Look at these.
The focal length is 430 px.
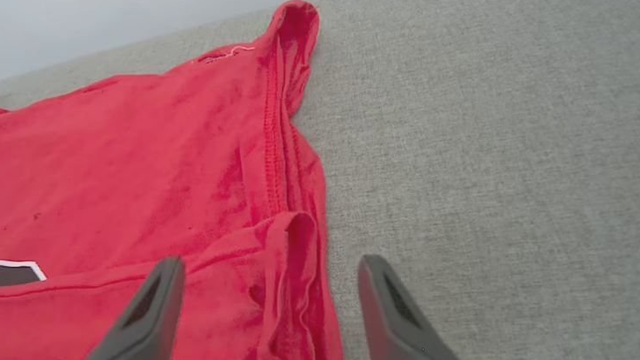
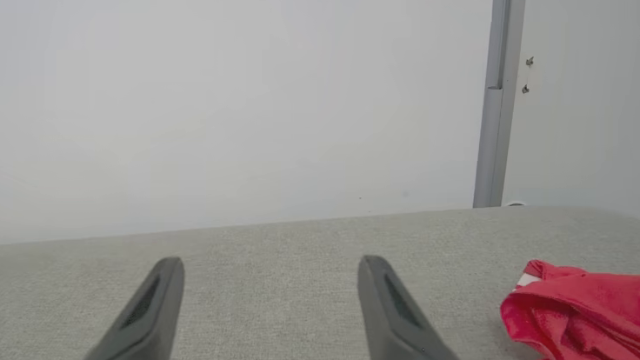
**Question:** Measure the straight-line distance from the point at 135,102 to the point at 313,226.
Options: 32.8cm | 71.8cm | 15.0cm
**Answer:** 32.8cm

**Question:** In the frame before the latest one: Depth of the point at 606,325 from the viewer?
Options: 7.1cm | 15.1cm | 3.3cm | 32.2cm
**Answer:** 15.1cm

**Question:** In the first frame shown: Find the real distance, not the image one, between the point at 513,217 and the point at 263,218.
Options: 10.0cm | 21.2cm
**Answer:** 10.0cm

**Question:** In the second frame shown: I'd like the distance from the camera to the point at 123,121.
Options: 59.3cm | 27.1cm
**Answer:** 59.3cm

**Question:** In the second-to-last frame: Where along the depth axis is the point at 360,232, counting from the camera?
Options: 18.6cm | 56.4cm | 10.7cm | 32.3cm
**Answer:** 18.6cm

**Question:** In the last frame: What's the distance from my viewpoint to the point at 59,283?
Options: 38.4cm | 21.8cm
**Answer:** 38.4cm

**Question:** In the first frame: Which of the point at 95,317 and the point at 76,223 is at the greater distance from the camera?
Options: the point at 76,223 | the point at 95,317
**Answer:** the point at 76,223

